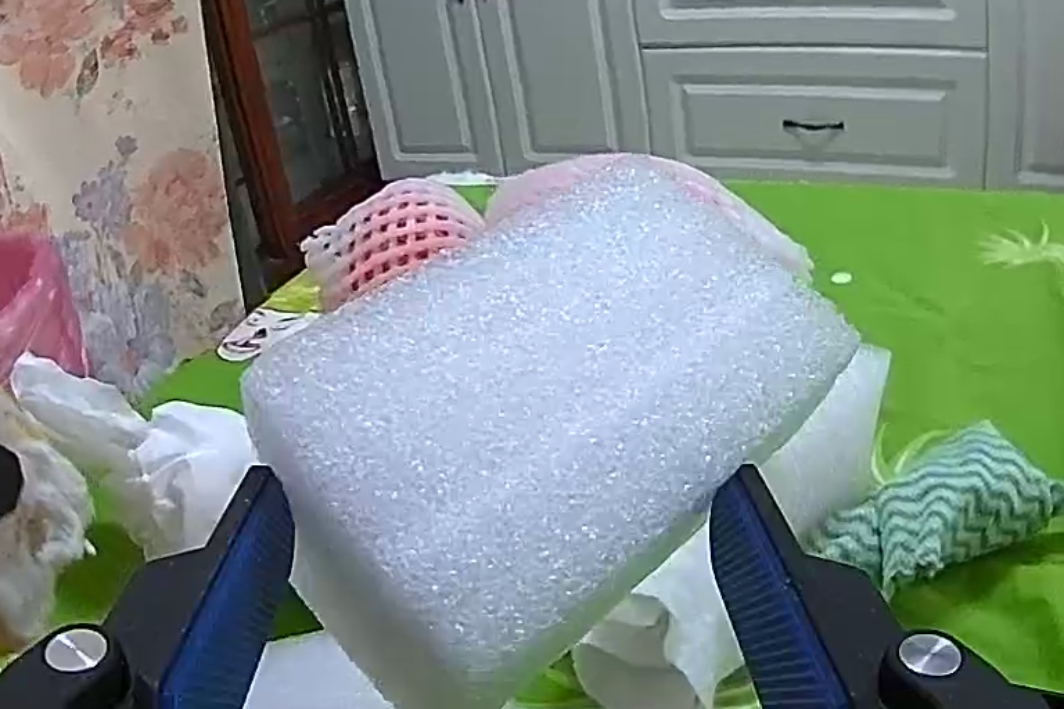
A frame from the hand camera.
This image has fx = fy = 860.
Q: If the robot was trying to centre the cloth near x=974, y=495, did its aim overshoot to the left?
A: Yes.
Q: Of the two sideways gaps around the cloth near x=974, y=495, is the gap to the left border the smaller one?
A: No.
